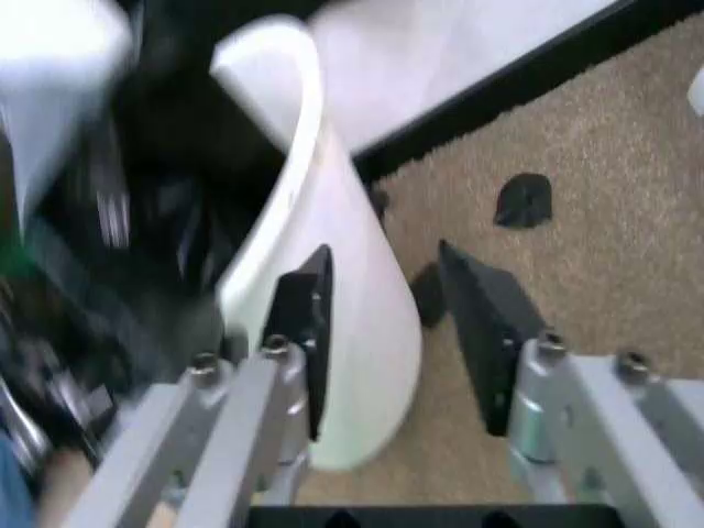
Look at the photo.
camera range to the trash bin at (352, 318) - 0.28 m.
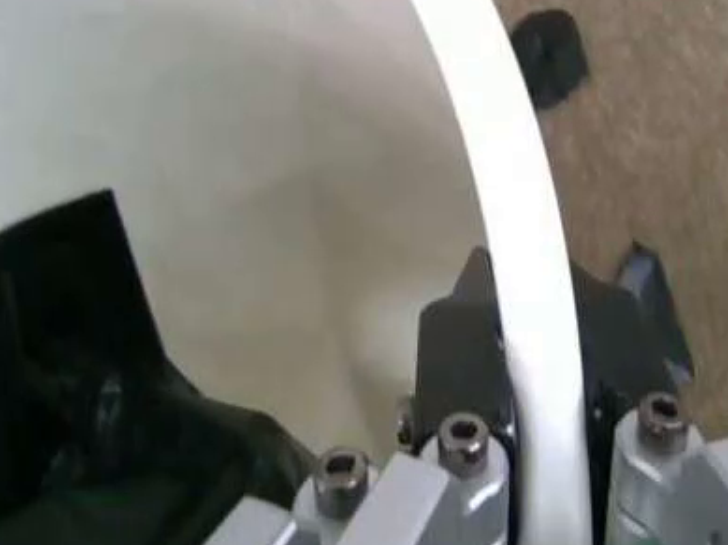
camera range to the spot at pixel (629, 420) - 0.09 m.
